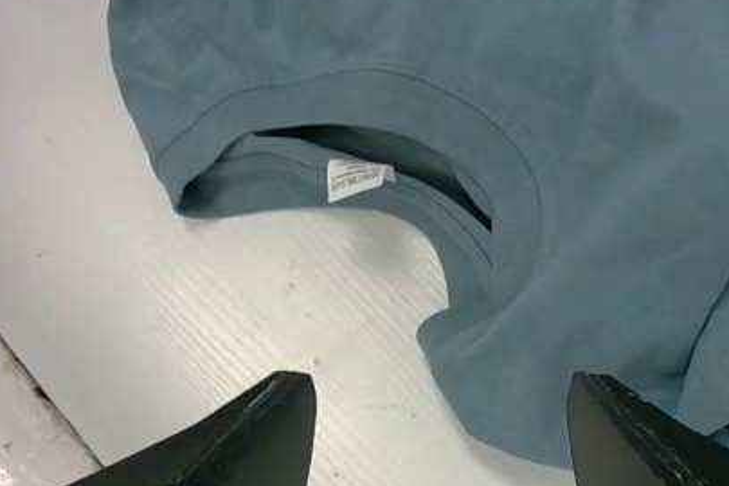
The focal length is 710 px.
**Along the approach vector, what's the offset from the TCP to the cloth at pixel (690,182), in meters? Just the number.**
0.078

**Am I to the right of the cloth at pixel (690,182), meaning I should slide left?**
nope

